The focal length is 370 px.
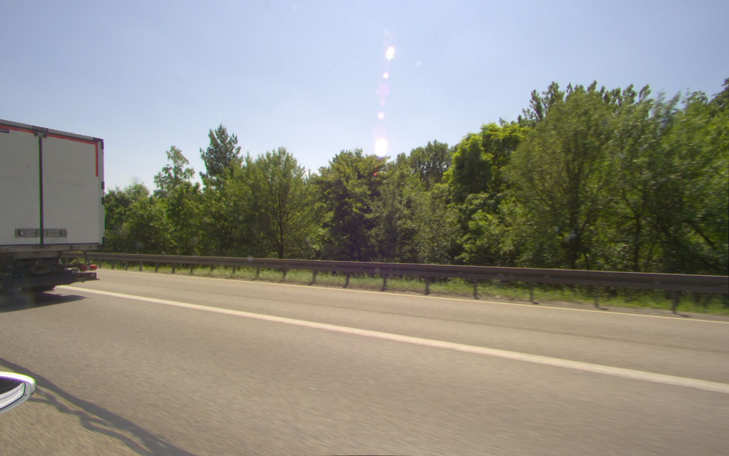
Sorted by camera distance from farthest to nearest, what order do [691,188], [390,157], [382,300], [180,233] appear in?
[180,233] > [390,157] > [691,188] > [382,300]

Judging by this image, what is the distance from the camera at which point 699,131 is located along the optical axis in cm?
1300

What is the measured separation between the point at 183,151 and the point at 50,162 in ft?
113

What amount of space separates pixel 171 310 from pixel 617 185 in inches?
525

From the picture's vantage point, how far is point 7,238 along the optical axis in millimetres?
7707

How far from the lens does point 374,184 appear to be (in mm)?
23087

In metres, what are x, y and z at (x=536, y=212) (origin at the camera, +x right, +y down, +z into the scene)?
(6.02, -0.77, 13.11)

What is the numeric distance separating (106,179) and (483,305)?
9567 millimetres

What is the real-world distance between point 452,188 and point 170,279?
1738cm

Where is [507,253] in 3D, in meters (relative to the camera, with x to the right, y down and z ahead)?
(6.38, 0.81, 16.75)

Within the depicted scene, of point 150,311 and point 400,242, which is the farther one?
point 400,242

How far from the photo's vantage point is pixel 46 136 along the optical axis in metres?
8.29

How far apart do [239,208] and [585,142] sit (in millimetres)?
16215

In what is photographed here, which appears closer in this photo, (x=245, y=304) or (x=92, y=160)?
(x=245, y=304)

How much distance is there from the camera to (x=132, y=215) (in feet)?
96.6

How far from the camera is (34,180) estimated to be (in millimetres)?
8117

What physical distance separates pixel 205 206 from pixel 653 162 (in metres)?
21.3

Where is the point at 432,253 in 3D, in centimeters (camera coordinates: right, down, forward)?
(381, 100, 2097)

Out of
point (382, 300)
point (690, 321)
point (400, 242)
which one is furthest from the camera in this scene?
point (400, 242)

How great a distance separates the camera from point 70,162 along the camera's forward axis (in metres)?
8.67

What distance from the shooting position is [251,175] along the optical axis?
2101 cm

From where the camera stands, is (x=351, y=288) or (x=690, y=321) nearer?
(x=690, y=321)

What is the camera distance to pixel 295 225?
2546 cm
